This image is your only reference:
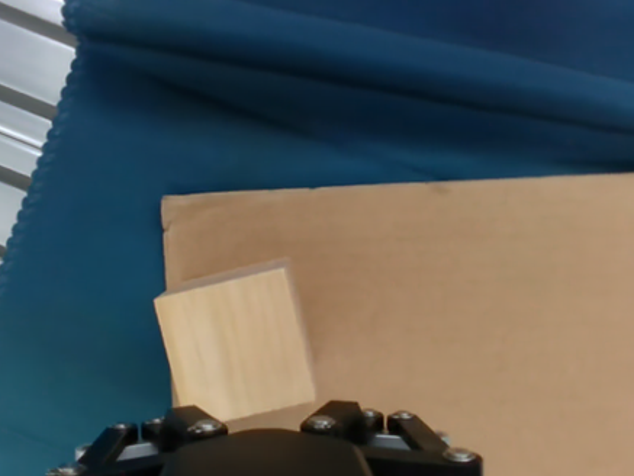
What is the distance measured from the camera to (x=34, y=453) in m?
0.346

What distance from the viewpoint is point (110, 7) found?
286 mm

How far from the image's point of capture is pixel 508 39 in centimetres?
34.4

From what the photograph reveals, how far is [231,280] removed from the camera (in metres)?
0.285

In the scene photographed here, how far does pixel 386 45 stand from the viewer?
11.79 inches

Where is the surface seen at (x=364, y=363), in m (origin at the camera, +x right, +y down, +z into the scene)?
(0.025, 0.066, 0.344)

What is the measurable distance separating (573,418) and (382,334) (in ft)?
0.355

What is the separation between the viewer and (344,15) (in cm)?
33.9

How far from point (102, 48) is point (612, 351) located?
30.2 centimetres

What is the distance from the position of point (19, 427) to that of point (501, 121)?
29.9 cm

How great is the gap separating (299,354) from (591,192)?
0.571 feet

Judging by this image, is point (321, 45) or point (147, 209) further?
point (147, 209)

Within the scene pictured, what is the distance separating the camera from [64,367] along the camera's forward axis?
34.3 cm

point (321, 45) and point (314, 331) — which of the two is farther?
point (314, 331)

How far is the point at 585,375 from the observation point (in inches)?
13.78

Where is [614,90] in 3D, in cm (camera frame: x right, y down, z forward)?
(13.6, -6.8, 31.4)

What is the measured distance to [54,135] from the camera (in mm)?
336

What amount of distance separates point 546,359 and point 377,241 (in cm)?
10.6

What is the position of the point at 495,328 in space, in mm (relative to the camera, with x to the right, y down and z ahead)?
(92, 47, 346)
